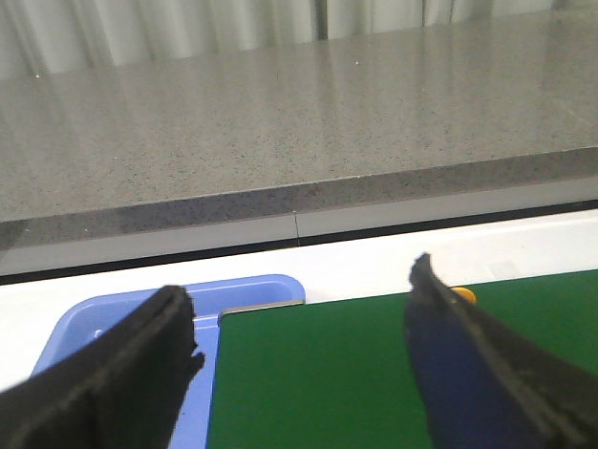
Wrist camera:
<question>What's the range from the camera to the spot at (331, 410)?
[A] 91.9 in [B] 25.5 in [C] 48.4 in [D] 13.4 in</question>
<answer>[D] 13.4 in</answer>
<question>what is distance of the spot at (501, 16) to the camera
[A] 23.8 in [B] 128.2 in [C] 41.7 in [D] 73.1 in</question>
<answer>[C] 41.7 in</answer>
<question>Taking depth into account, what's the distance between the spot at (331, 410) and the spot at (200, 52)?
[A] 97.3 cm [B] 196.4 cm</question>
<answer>[A] 97.3 cm</answer>
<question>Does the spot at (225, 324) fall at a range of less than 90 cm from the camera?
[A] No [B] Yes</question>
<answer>[B] Yes</answer>
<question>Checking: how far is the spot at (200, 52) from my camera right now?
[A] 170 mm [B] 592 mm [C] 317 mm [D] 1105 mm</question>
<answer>[D] 1105 mm</answer>
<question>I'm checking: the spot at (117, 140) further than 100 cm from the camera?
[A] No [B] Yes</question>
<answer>[A] No</answer>
